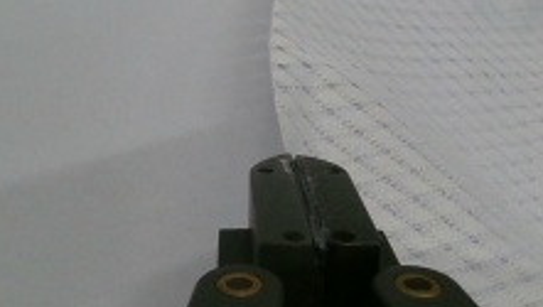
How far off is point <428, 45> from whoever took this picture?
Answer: 192 millimetres
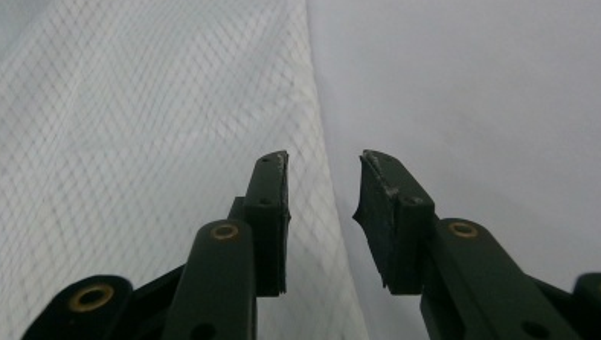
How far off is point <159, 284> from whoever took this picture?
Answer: 65 millimetres
